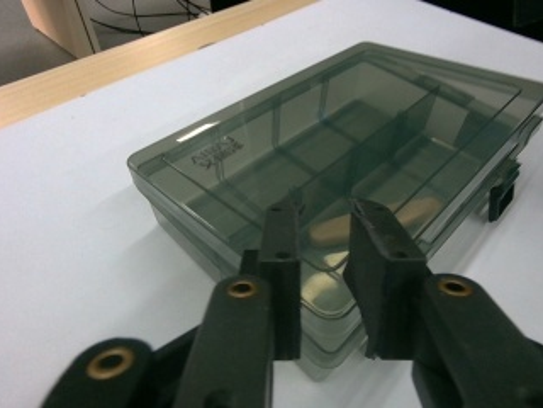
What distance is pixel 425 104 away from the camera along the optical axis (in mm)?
240

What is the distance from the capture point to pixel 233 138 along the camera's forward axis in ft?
0.732

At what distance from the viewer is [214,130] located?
20.8cm

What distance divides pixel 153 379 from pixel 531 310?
0.197 metres

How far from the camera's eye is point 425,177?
0.792ft

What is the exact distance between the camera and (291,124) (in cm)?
25.7

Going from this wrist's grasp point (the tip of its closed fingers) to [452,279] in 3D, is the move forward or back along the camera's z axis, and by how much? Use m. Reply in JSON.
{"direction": "back", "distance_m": 0.041}

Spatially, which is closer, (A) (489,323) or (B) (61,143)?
(A) (489,323)

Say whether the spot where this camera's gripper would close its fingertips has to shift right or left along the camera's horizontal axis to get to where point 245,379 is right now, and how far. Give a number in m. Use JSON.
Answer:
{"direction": "left", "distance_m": 0.021}

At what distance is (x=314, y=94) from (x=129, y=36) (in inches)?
66.32

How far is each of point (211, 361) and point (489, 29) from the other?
504 millimetres

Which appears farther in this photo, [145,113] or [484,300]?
[145,113]

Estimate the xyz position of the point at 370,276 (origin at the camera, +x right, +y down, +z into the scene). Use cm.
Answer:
(2.3, 1.7, 8.5)

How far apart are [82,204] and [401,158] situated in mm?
207

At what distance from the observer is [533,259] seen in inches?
7.96

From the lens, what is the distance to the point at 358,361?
0.539 feet

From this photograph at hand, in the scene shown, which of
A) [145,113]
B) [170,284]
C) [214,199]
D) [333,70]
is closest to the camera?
[170,284]

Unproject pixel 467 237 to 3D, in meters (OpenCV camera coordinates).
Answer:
(0.117, 0.020, 0.212)

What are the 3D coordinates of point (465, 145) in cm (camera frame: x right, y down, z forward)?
(13.7, -4.1, 25.1)

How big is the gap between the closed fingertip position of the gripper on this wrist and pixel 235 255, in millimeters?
46

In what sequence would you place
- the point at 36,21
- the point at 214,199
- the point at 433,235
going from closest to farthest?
the point at 433,235 < the point at 214,199 < the point at 36,21

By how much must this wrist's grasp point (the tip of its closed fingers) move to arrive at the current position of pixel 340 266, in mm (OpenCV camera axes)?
(19, 25, 80)

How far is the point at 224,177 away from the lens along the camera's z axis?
0.235 metres

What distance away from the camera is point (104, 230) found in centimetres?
21.2

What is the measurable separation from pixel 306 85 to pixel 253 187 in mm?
78

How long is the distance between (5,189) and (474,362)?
10.33 inches

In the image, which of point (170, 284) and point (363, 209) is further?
point (170, 284)
